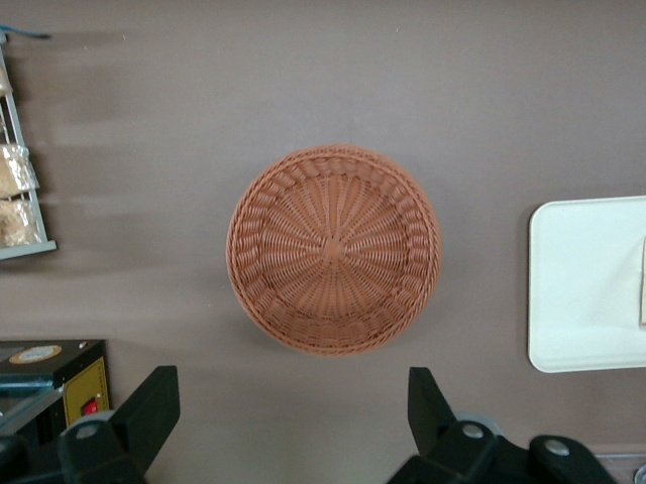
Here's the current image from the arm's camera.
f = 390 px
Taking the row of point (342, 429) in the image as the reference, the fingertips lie above it.
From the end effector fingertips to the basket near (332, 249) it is 41.4 centimetres.
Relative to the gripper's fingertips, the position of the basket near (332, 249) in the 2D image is higher.
